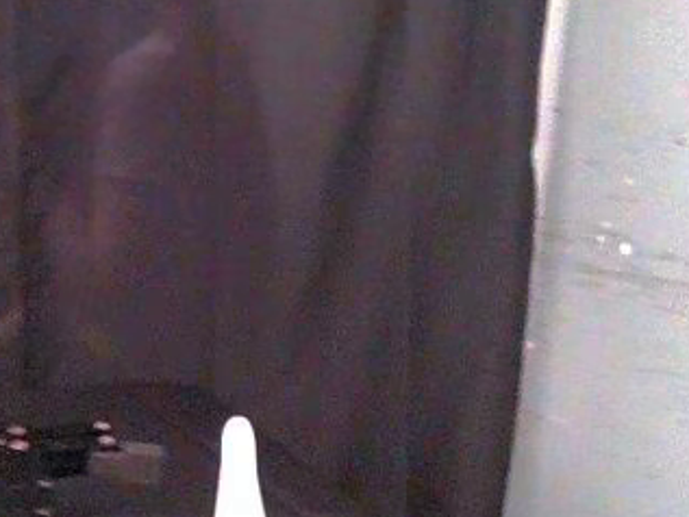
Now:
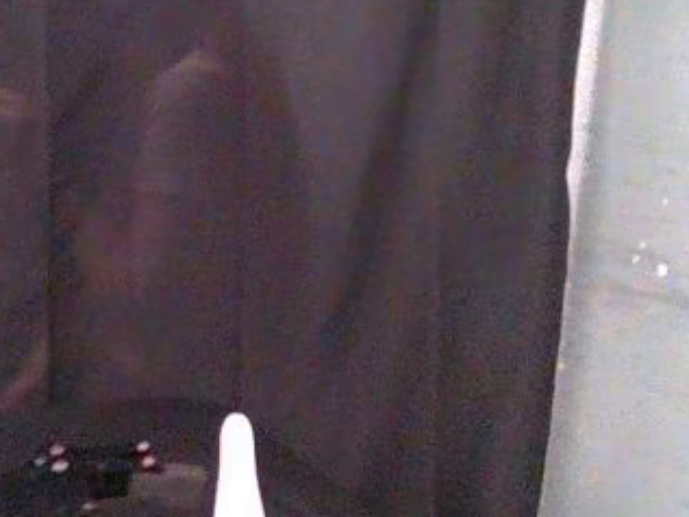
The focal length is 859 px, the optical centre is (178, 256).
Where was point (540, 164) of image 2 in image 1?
[506, 145]
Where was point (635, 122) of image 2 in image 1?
[600, 103]
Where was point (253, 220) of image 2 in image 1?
[225, 203]
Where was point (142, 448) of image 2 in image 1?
[100, 427]
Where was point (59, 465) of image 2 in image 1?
[19, 445]
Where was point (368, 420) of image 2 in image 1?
[341, 400]
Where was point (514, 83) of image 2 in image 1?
[481, 65]
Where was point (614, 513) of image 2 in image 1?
[580, 488]
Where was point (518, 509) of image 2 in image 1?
[488, 485]
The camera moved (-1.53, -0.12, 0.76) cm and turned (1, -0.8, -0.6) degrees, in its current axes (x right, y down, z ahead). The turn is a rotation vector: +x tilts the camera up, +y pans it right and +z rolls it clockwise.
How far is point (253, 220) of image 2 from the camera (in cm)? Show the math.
Match in image 1: (225, 203)
Lens distortion: small
Without the rotation = (225, 203) rotated by (-1, 0.8, 0.6) degrees = (237, 219)
Parallax in x = 237 − 253 = -16 px
Pixels from centre = 237 − 178 = 59 px
Depth = (focal length × move right − pixels from centre × move ahead) ÷ parallax = (859 × (-1.53) − 59 × 0.76) ÷ (-16) = (-1314.27 − 44.84) ÷ (-16) = -1359.11 ÷ (-16) = 84.9 cm
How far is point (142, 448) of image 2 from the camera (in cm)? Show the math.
Match in image 1: (100, 427)
Lens distortion: small
Without the rotation = (100, 427) rotated by (-1, 0.8, 0.6) degrees = (110, 442)
Parallax in x = 110 − 142 = -32 px
Pixels from centre = 110 − 178 = -68 px
Depth = (focal length × move right − pixels from centre × move ahead) ÷ parallax = (859 × (-1.53) − (-68) × 0.76) ÷ (-32) = (-1314.27 − (-51.68)) ÷ (-32) = -1262.59 ÷ (-32) = 39.5 cm
